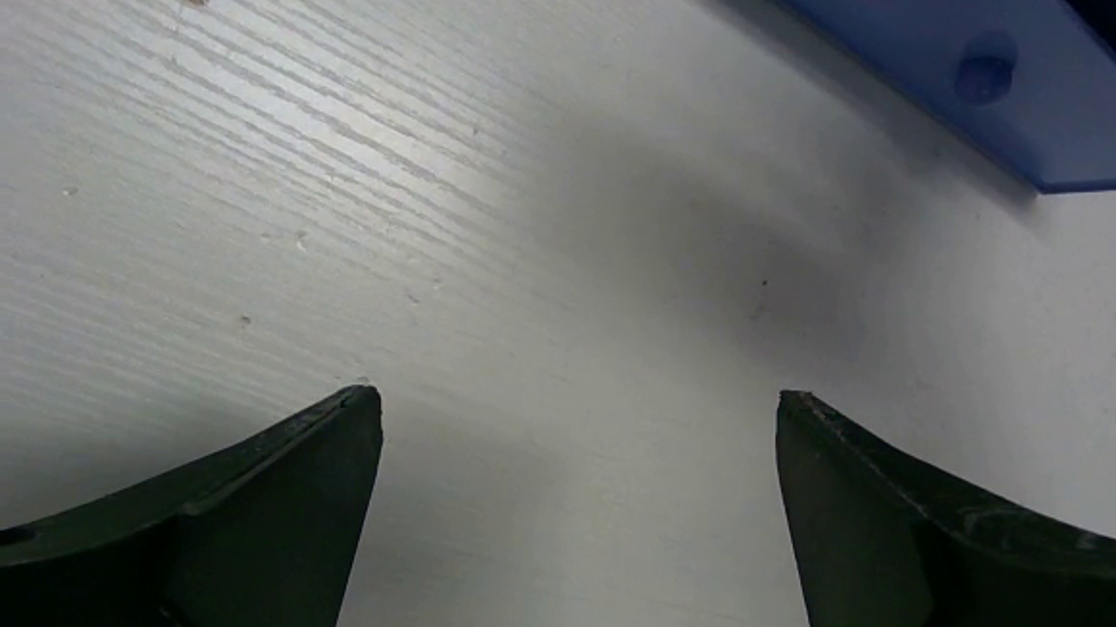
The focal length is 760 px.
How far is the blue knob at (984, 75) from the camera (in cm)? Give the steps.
True size ≈ 1.7 cm
Opposite edges: (984, 56), (984, 104)
Size in pixels = 104 - 56 = 48 px
Distance from the camera = focal length * true size / size in pixels = 760 * 1.7 / 48 = 26.9 cm
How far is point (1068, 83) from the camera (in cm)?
26.8
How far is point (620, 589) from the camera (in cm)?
25.5
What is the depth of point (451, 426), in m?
0.221
